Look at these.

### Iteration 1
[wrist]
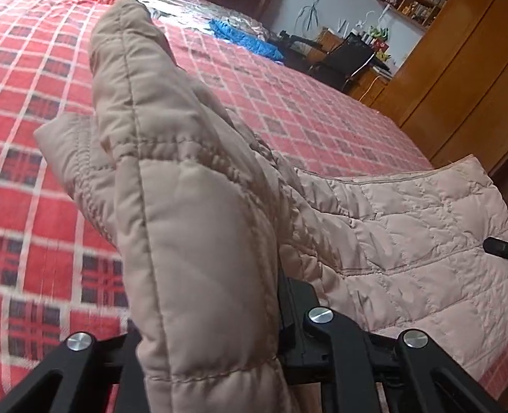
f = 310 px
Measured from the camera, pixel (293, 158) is 476mm away.
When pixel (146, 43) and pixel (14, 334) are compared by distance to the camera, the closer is pixel (146, 43).

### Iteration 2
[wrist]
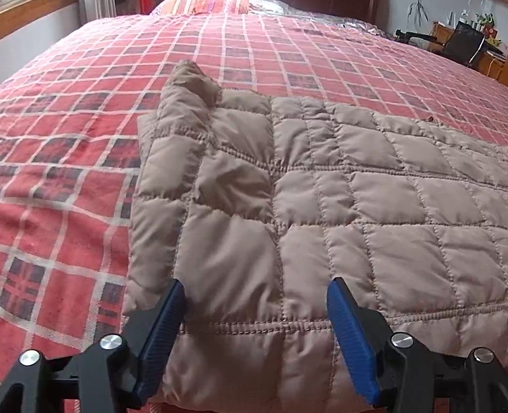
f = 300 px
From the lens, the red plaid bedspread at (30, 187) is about 209mm away.
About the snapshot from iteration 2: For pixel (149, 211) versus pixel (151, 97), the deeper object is pixel (151, 97).

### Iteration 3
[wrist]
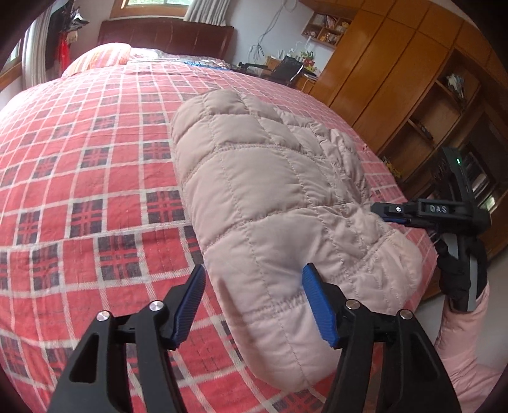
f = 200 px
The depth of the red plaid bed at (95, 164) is 176mm.
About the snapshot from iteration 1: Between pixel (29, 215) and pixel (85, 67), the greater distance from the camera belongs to pixel (85, 67).

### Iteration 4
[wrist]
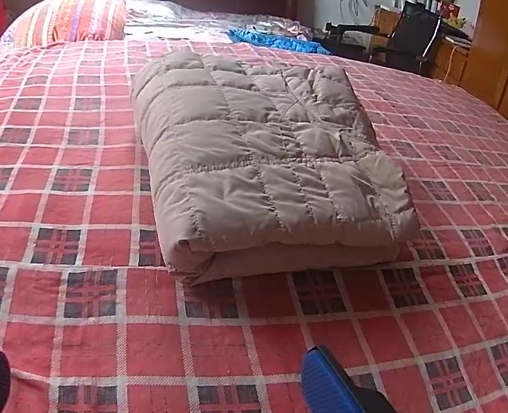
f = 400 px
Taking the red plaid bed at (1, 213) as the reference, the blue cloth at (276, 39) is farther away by 1566mm.
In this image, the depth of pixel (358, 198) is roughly 307mm.
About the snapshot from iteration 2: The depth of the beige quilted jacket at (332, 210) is 162mm.

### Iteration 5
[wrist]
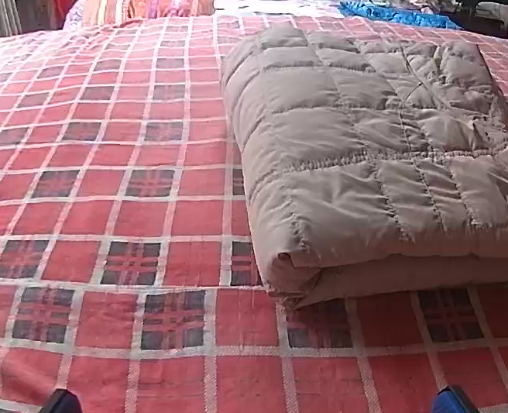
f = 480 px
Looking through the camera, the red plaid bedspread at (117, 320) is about 294mm away.
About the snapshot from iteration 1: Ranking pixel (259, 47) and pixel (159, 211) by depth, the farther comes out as pixel (259, 47).
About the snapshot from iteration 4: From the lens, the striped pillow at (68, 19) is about 1316mm away.
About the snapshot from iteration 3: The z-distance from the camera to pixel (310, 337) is 101mm.
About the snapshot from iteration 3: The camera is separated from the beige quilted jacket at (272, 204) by 136mm.
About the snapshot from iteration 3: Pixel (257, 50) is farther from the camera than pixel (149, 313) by 1944mm.
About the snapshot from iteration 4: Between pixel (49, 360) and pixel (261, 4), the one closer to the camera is pixel (49, 360).
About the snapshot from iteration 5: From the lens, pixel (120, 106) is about 538mm away.
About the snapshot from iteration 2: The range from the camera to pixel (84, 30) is 586mm.
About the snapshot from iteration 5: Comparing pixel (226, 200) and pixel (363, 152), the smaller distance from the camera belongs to pixel (363, 152).
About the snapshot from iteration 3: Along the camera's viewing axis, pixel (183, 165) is 164mm out.
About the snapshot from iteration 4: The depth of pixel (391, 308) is 326mm.
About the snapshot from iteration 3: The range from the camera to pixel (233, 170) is 144mm.
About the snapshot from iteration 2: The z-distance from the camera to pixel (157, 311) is 89mm.
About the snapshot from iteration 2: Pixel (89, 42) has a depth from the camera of 485mm.
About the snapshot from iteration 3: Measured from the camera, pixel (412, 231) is 402mm away.
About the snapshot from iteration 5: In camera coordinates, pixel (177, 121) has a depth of 505mm.
